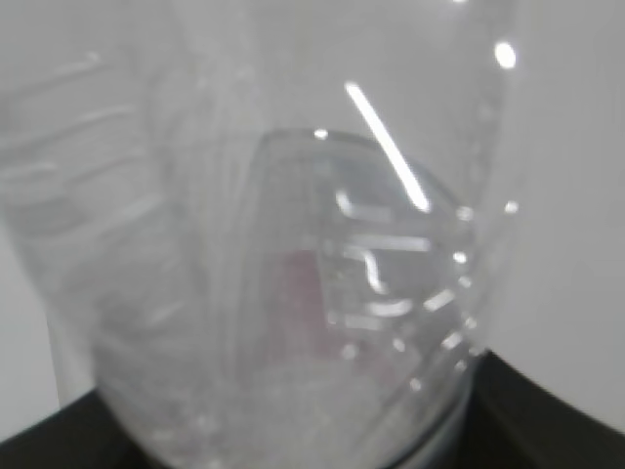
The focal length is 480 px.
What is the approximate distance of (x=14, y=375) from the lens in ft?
1.235

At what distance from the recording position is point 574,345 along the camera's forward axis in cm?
30.3

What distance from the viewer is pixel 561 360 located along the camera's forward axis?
0.300 meters

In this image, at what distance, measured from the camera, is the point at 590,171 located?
1.068 ft

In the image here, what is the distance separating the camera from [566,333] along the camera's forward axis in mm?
305
